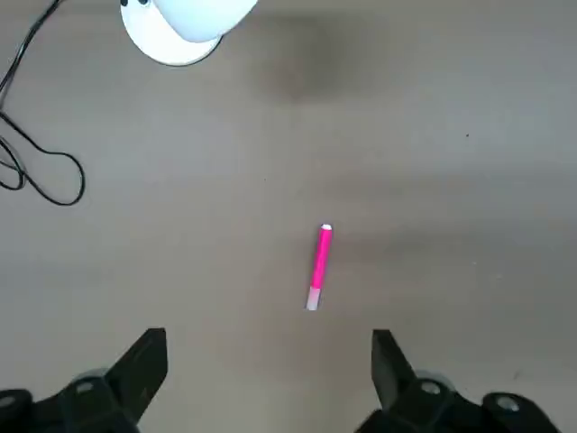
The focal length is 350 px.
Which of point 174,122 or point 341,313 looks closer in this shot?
point 174,122

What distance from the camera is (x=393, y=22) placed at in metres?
0.48

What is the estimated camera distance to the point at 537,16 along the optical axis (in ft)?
1.57

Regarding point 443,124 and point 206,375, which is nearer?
point 443,124

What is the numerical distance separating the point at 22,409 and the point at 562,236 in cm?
65.5

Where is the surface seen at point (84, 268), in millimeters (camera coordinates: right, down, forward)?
(-313, 71, 528)

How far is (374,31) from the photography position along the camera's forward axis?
47.9 centimetres

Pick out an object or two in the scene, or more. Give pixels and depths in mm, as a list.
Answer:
- pink pen (318, 267): 521 mm

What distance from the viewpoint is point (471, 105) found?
0.50 meters

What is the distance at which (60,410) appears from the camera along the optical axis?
0.09m

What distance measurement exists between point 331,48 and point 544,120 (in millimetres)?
326

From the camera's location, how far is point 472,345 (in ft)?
1.82

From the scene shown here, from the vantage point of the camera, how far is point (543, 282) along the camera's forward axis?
1.775 feet

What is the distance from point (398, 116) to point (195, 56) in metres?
0.29

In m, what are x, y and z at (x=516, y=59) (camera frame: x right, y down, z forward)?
(0.318, -0.229, 0.487)

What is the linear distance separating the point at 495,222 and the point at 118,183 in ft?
1.85

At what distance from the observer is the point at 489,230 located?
0.53 meters

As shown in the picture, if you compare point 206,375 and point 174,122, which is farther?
point 206,375
